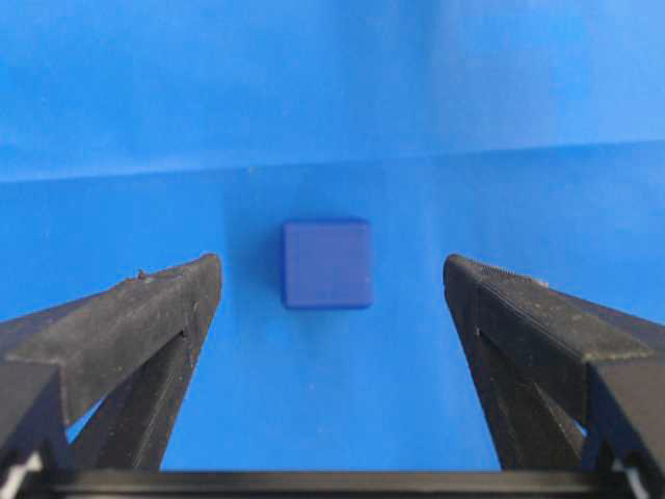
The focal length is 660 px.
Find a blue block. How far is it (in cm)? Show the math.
Pixel: (327, 265)
Opposite edges: (283, 264), (371, 264)
Apparent size = 371 - 283 = 88 px
True size ≈ 3.9 cm
Depth = focal length * true size / apparent size = 660 * 3.9 / 88 = 29.2 cm
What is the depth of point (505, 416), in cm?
12.7
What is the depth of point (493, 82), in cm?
32.6
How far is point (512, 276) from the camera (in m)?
0.138
